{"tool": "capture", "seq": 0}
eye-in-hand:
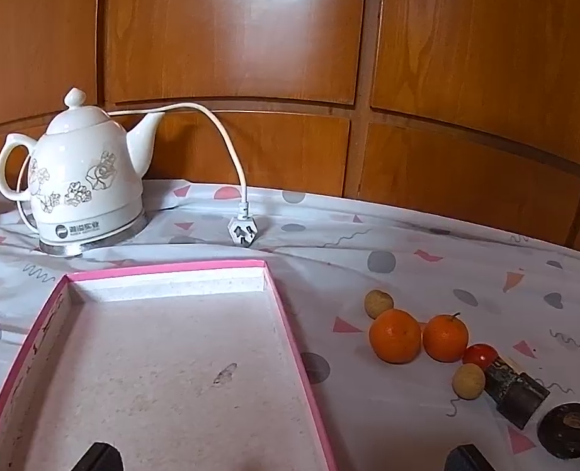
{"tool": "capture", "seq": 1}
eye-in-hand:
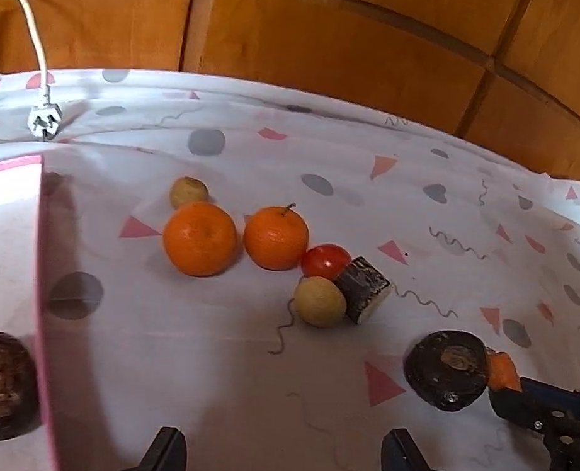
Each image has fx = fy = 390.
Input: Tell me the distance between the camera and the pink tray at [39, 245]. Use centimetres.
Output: approx. 16.9 centimetres
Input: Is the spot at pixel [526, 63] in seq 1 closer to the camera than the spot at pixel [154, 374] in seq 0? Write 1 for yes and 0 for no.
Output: 0
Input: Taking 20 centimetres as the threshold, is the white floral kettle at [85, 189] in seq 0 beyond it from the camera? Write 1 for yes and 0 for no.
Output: 1
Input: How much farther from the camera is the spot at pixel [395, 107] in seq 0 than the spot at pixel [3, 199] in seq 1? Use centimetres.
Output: 28.8 centimetres
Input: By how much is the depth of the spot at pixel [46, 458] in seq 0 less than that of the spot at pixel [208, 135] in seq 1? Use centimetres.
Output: 15.2 centimetres
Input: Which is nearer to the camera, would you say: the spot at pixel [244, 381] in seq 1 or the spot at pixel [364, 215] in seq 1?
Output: the spot at pixel [244, 381] in seq 1
